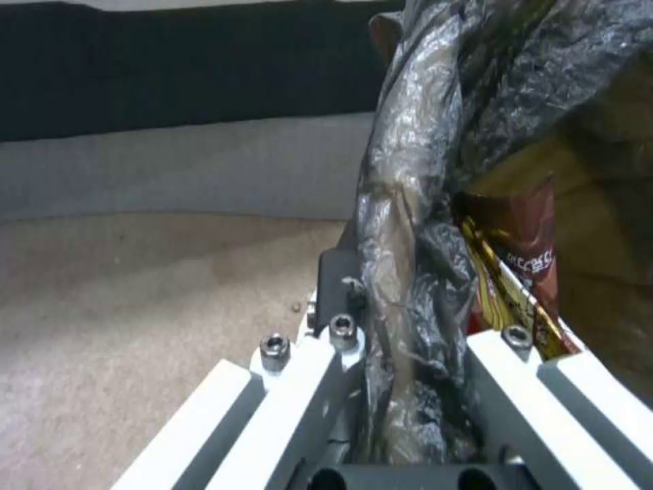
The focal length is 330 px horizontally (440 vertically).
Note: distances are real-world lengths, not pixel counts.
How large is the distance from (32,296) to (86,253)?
0.083m

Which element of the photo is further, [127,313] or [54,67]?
[127,313]

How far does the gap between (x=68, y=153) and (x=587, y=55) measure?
60.4 cm

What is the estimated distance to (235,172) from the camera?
1.773 ft

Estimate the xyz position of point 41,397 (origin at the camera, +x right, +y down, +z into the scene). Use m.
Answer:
(-0.355, 0.137, 0.406)

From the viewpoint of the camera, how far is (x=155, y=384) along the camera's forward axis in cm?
42.2

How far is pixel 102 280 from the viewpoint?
511mm

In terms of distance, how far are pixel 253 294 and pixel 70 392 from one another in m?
0.247

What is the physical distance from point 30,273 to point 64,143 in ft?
0.565

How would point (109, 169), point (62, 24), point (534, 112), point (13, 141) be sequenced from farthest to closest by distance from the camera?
point (109, 169)
point (13, 141)
point (62, 24)
point (534, 112)

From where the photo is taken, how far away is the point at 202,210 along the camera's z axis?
58.7cm

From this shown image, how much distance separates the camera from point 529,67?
0.463 ft

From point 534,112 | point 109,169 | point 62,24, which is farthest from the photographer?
point 109,169

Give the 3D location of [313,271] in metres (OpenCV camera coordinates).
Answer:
(-0.022, 0.026, 0.547)

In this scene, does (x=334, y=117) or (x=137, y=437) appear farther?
(x=334, y=117)

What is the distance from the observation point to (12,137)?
1.358 ft

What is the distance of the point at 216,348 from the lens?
17.91 inches

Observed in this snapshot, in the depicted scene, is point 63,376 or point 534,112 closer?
point 534,112

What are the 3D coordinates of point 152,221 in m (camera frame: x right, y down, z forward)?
(-0.314, -0.040, 0.590)

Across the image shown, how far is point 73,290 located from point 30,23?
29.2 centimetres

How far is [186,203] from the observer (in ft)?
1.872

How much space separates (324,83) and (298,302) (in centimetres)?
24.7

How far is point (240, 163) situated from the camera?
53.1 centimetres
